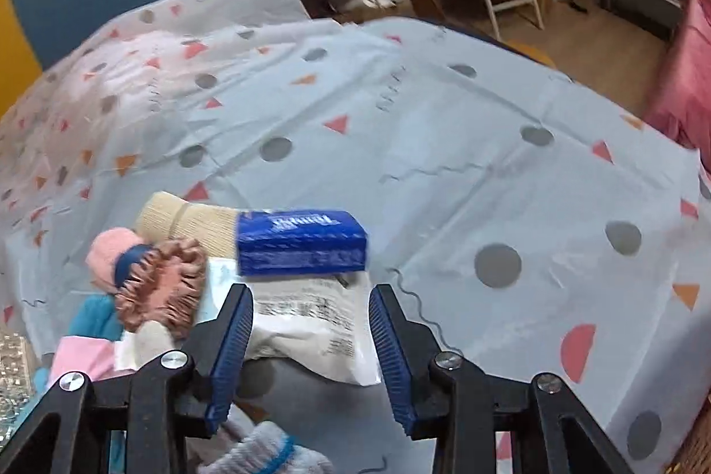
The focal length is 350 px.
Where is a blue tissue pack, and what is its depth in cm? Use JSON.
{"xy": [290, 242], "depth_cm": 19.0}
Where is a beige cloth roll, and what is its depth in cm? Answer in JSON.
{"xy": [167, 215], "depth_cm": 26.7}
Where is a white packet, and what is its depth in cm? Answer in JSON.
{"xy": [313, 322], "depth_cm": 17.9}
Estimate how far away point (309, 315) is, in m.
0.182
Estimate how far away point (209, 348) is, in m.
0.083
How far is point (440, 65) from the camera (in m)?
0.354
